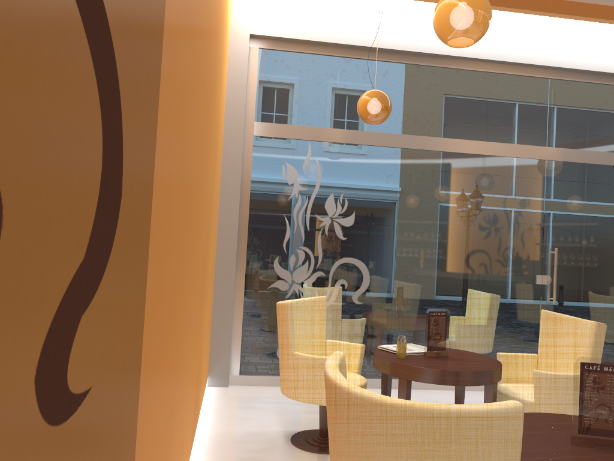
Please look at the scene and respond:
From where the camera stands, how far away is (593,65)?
19.0ft

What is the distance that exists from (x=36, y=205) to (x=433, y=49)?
5597mm

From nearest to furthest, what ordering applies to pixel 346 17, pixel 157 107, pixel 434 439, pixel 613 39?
pixel 157 107, pixel 434 439, pixel 346 17, pixel 613 39

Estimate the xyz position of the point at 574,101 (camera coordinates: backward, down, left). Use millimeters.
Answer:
(-5851, -1422, -2946)

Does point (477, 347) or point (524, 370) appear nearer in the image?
point (524, 370)

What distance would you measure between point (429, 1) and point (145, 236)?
4.85 m

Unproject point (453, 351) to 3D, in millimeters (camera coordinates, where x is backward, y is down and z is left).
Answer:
(-3982, 905, -1093)

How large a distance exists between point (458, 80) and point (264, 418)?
3.94m

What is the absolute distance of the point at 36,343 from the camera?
55 cm

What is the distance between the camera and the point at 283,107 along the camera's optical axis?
17.8ft

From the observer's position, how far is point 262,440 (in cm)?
379

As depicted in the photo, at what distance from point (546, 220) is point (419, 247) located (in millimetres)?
1461

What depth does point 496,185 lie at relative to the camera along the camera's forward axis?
18.7ft

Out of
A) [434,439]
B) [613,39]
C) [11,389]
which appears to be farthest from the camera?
[613,39]

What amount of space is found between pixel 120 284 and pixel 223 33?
3613 millimetres

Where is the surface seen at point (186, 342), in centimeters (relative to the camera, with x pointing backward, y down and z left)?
(-240, 50, 55)

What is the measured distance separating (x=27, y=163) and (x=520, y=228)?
581cm

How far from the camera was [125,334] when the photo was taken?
3.34ft

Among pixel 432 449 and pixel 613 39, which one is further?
pixel 613 39

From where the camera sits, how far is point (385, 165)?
18.2 feet

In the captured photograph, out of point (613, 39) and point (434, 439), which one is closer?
point (434, 439)

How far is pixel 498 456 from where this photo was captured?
4.35 ft

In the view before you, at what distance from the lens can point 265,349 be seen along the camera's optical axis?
5.33 metres
